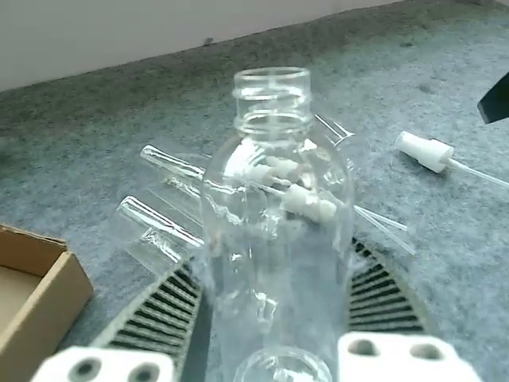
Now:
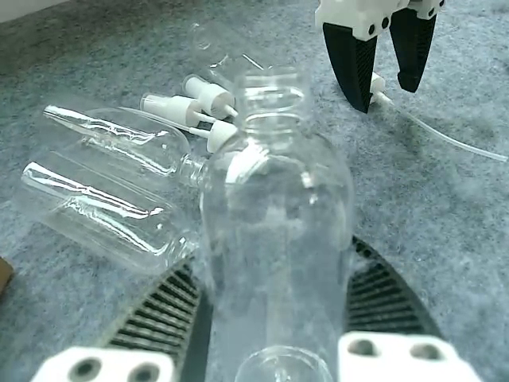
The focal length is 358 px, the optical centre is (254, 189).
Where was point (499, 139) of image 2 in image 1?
out of view
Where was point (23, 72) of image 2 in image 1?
[120, 112]
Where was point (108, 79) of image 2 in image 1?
[193, 127]
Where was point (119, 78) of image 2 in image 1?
[202, 127]
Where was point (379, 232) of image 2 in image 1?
[447, 312]
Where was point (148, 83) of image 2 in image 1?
[228, 135]
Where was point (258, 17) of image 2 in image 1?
[333, 86]
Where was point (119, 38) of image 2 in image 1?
[206, 92]
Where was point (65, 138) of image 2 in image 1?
[151, 176]
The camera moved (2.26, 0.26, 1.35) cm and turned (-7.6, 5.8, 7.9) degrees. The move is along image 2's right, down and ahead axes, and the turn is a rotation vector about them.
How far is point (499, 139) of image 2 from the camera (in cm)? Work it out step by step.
In image 1: out of view, so can't triangulate
Depth by eye ≈ 25.7 cm
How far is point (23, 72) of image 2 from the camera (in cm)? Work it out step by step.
In image 1: (120, 112)
Lens distortion: small
Corrected for the turn = (120, 112) rotated by (7.6, -5.8, -7.9) degrees = (57, 79)
Parallax in x = 57 − 23 = 34 px
Pixels from centre = 57 − 254 = -197 px
Depth = (focal length × move right − pixels from centre × move ahead) ÷ parallax = (358 × 2.26 − (-197) × 1.35) ÷ 34 = (809.08 − (-265.95)) ÷ 34 = 1075.03 ÷ 34 = 31.6 cm
